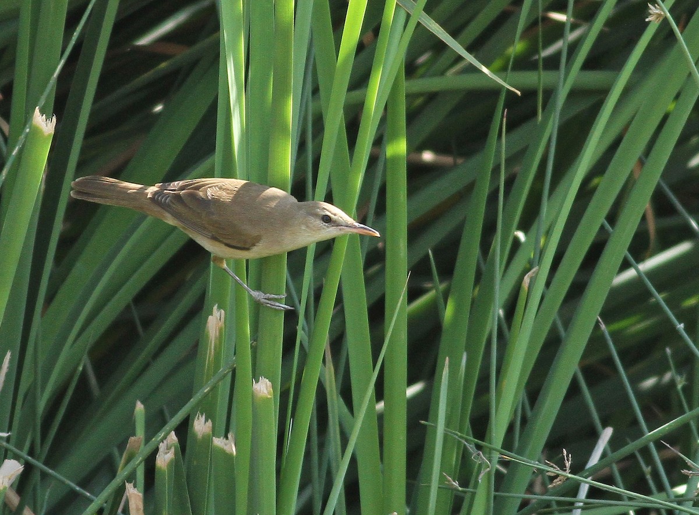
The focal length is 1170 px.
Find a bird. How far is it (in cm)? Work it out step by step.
Location: (228, 217)
Opposite edges: (70, 184), (377, 237)
Span in the image = √((377 − 70)² + (237 − 184)²) = 312 px
Real span ≈ 16.7 cm
Depth = focal length × real span ÷ span in the image = 1170 × 16.7 ÷ 312 = 62.6 cm
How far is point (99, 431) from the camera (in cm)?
74.5
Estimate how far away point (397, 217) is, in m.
0.59
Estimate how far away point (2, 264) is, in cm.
51.6
